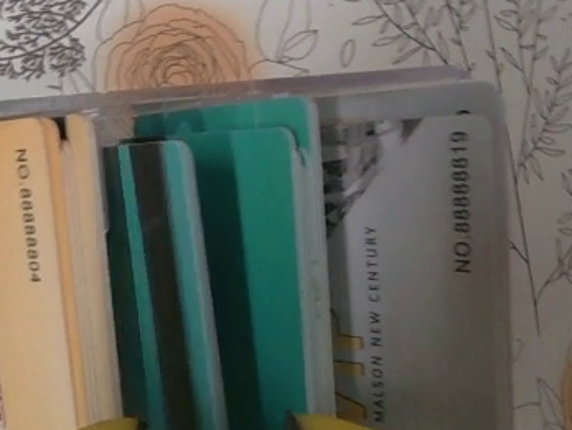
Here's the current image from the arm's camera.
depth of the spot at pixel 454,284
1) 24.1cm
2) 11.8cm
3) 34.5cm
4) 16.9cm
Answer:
2
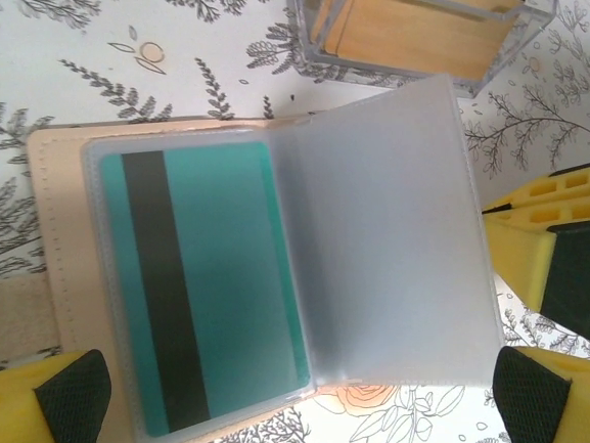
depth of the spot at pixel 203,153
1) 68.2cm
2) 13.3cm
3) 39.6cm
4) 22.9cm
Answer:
2
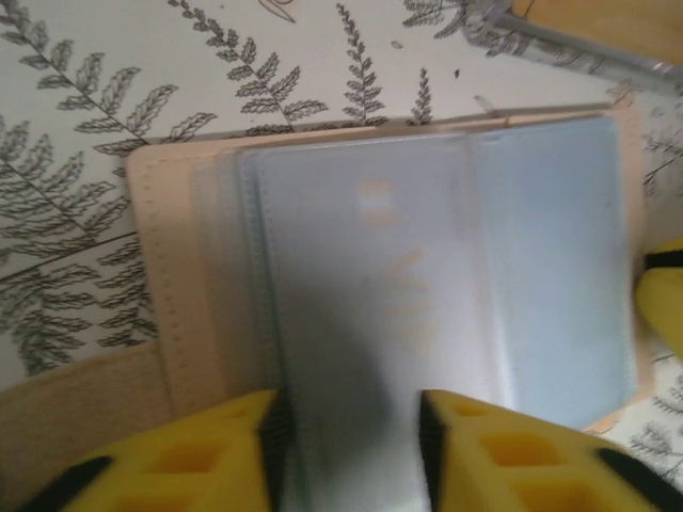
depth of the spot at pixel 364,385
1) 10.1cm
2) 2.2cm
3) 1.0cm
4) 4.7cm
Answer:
1
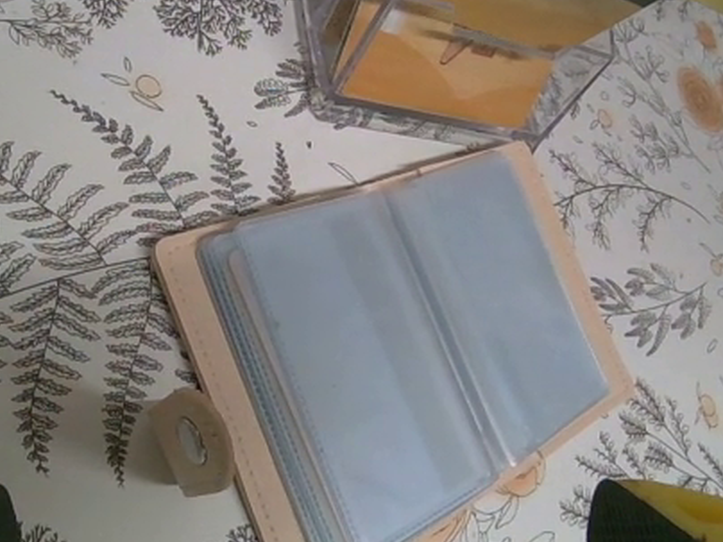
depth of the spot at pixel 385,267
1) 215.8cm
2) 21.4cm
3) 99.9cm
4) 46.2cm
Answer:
2
